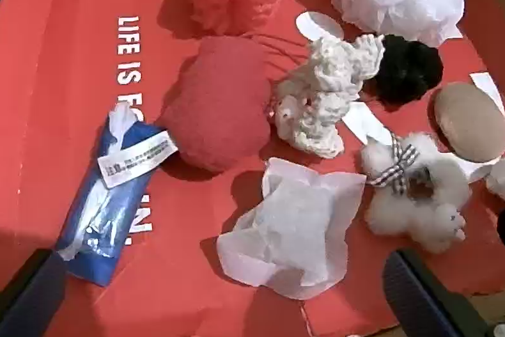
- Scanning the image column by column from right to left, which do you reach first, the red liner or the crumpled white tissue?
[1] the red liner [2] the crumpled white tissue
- 2
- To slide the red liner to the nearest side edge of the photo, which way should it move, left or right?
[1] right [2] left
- 2
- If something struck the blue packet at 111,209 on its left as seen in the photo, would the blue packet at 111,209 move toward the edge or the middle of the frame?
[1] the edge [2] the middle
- 2
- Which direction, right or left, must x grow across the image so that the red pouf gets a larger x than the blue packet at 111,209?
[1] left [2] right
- 2
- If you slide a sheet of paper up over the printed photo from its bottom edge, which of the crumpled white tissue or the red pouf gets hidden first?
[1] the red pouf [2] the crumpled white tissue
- 2
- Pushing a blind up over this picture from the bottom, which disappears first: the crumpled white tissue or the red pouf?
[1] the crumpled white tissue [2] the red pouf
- 1
